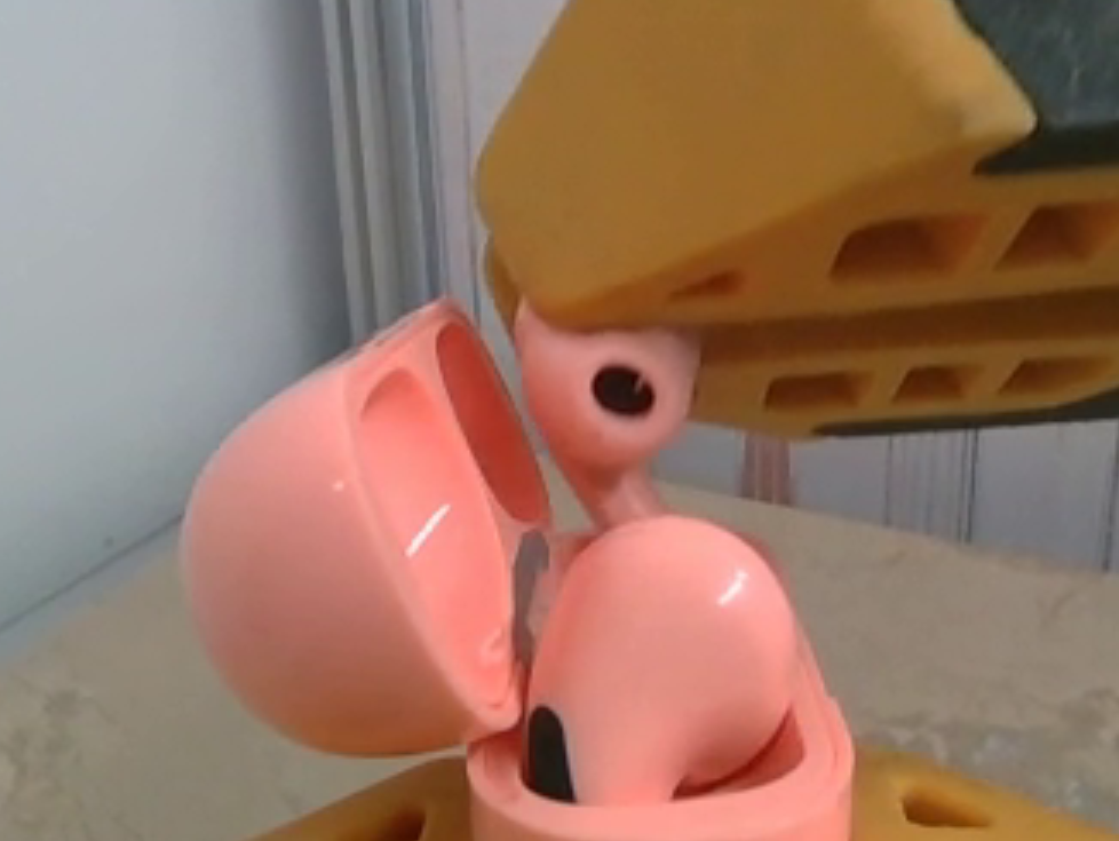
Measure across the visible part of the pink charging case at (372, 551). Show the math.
Real size ≈ 2.1 cm
Opposite edges: (292, 390), (467, 740)
Size in the image = √((467 - 292)² + (740 - 390)²) = 391 px
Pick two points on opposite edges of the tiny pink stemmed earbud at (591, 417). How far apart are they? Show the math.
Real size ≈ 1.3 cm
Opposite edges: (578, 495), (608, 329)
Size in the image = √((608 - 578)² + (495 - 329)²) = 169 px
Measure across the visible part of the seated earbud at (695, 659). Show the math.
Real size ≈ 1.5 cm
Opposite edges: (537, 659), (798, 659)
Size in the image = 798 - 537 = 261 px
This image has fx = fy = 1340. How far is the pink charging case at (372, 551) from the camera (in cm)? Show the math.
Distance = focal length · real size / size in the image = 1340 · 2.1 / 391 = 7.2 cm
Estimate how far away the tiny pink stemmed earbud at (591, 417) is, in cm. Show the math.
Distance = focal length · real size / size in the image = 1340 · 1.3 / 169 = 10.3 cm
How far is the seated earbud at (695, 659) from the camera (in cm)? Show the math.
Distance = focal length · real size / size in the image = 1340 · 1.5 / 261 = 7.7 cm
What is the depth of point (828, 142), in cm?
8.6
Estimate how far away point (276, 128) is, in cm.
83.6
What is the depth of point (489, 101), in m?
0.783
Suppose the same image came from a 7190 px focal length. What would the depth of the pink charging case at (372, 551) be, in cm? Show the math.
Distance = focal length · real size / size in the image = 7190 · 2.1 / 391 = 38.6 cm
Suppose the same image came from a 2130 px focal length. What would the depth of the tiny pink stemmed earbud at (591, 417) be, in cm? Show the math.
Distance = focal length · real size / size in the image = 2130 · 1.3 / 169 = 16.4 cm
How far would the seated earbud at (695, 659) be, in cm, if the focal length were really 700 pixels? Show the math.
Distance = focal length · real size / size in the image = 700 · 1.5 / 261 = 4.0 cm
